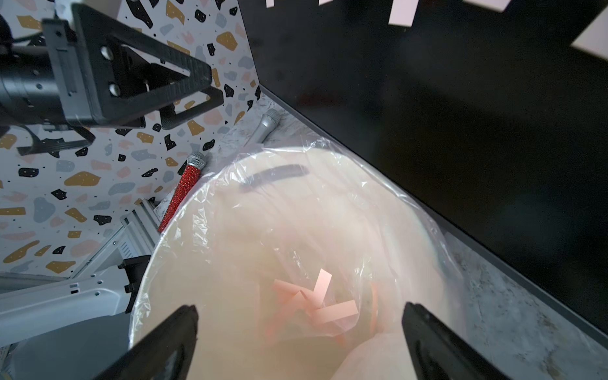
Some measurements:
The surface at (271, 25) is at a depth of 0.298 m.
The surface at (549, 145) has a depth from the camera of 0.145 m.
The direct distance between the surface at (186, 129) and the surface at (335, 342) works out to 0.645 m.
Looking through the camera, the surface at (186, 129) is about 0.659 m away.
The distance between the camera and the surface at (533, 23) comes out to 0.120 m.
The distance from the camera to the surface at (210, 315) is 0.249 m.
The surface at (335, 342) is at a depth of 0.337 m.
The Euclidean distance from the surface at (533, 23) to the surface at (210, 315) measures 0.344 m.
